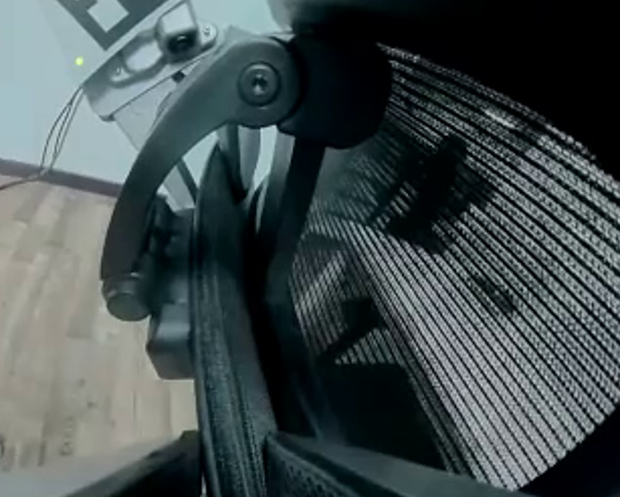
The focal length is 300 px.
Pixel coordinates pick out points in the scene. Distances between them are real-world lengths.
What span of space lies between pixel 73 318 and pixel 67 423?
1.284ft

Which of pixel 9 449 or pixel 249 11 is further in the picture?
pixel 249 11

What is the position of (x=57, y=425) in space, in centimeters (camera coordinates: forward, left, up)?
(57.2, 68.2, -49.5)

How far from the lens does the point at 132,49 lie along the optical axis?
0.157 meters

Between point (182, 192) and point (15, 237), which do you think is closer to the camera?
point (182, 192)

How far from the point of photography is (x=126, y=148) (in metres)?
1.367

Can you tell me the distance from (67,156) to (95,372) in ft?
3.962

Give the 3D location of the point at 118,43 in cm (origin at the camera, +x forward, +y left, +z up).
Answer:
(14.4, 10.7, 12.9)

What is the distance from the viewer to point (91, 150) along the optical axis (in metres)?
1.309

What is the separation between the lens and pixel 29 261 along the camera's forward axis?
884mm

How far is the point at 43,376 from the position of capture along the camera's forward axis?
641 mm

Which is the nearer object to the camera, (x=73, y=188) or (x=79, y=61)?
(x=79, y=61)

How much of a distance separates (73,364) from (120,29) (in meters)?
1.000

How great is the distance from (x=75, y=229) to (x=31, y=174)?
52.4cm

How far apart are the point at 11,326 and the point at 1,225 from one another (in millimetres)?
573

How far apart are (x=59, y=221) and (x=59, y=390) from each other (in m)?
0.871

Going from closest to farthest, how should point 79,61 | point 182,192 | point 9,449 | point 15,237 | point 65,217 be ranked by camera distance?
1. point 79,61
2. point 182,192
3. point 9,449
4. point 15,237
5. point 65,217

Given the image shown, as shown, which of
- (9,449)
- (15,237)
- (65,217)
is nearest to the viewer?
(9,449)

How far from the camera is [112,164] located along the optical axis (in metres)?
1.379

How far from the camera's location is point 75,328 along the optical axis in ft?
2.700

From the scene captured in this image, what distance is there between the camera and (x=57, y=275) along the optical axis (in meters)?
0.923

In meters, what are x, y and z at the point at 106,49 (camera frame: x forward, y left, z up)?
(0.143, 0.115, 0.126)

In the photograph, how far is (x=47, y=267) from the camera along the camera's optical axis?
91.6cm
